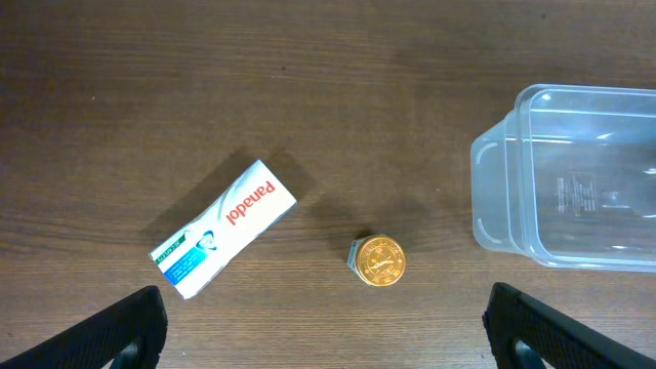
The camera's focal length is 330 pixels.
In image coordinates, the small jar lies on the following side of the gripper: right.
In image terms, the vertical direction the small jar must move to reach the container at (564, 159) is up.
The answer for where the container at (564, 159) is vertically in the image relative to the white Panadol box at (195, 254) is up.
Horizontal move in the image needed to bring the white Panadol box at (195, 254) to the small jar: right.
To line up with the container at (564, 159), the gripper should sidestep right.
